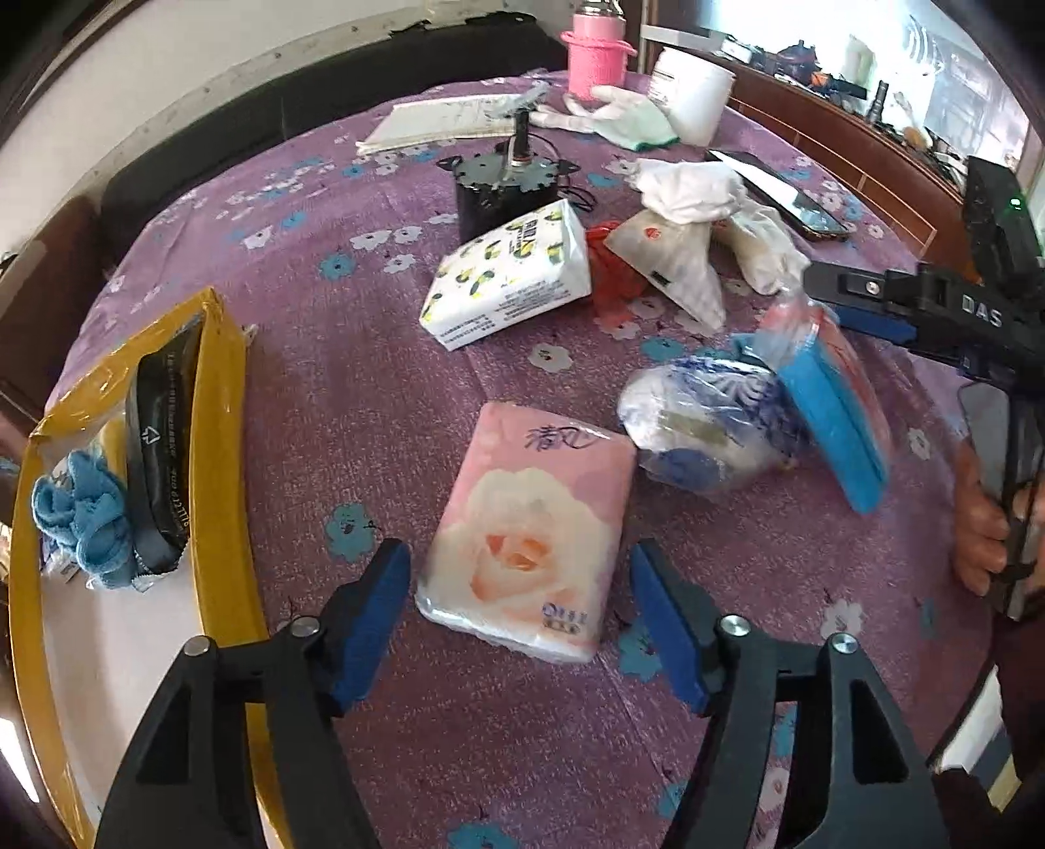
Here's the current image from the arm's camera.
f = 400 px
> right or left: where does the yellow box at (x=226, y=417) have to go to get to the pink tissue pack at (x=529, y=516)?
right
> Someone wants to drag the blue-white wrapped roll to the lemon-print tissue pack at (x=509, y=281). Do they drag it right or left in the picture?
left
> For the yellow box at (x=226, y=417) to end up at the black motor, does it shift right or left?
right
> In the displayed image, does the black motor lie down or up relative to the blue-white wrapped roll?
up
